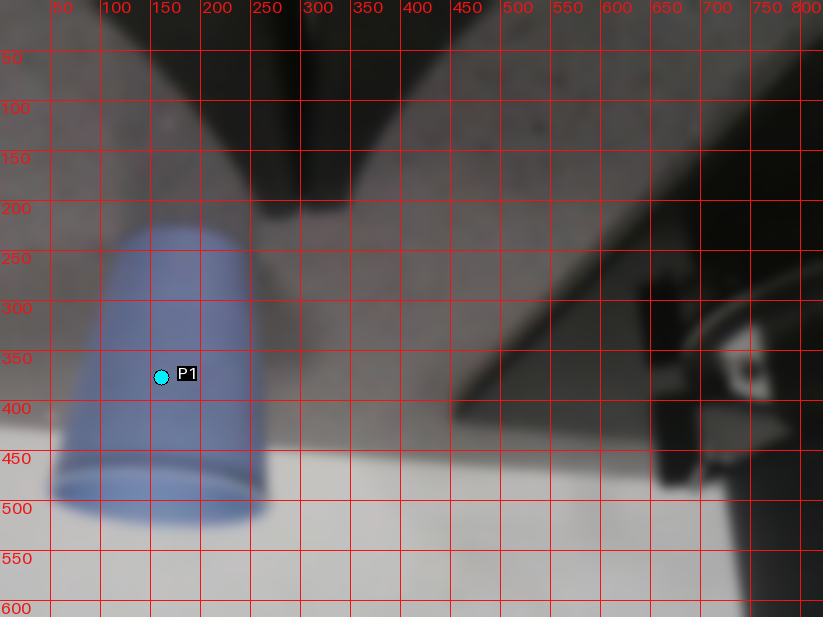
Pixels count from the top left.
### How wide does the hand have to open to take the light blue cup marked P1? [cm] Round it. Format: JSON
{"estimate_cm": 7}

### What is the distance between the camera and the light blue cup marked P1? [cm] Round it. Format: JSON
{"estimate_cm": 29}

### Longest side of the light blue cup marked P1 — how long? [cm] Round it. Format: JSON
{"estimate_cm": 12}

